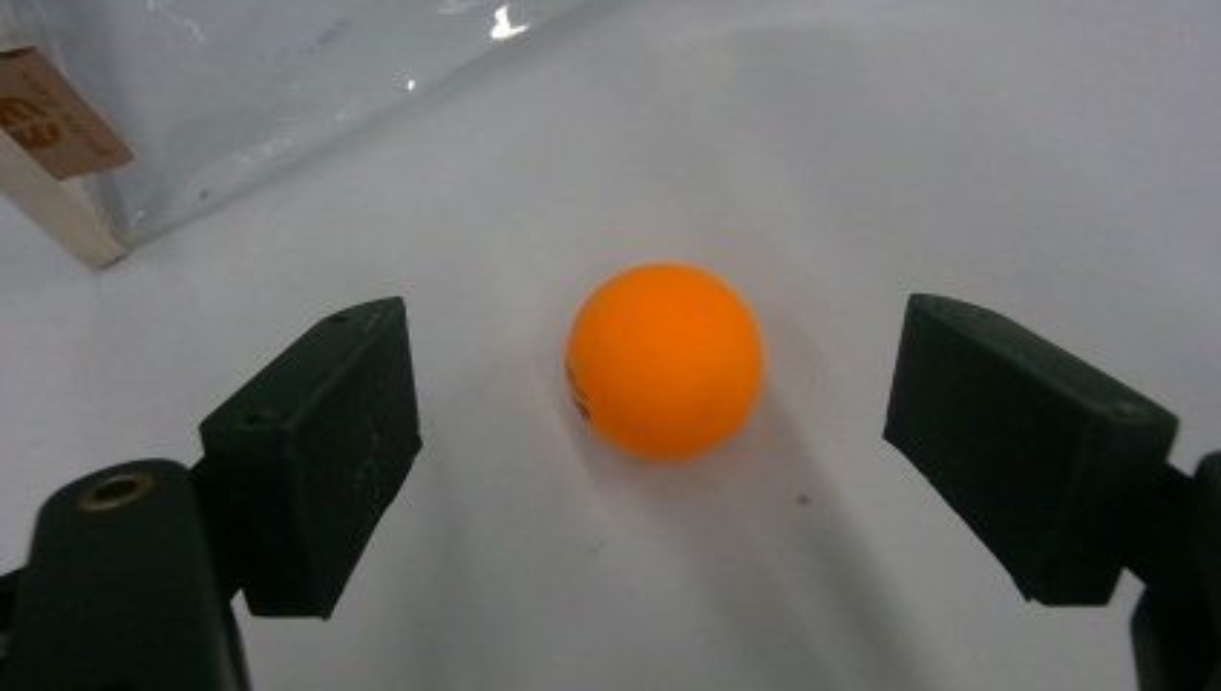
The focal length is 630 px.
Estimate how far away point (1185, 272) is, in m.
0.148
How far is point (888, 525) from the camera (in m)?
0.135
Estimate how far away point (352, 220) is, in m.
0.172
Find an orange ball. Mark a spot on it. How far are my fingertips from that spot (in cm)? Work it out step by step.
Where the fingertips would meet: pixel (659, 381), depth ≈ 11.2 cm
Orange ball: pixel (663, 358), depth ≈ 11.5 cm
Ahead = object depth - fingertip depth = 11.5 - 11.2 = 0.3 cm
Right of the fingertips ≈ 0.1 cm
Down from the fingertips ≈ -0.4 cm
Distance = √(ahead² + right² + down²) = √(0.3² + 0.1² + (-0.4)²) = 0.5 cm
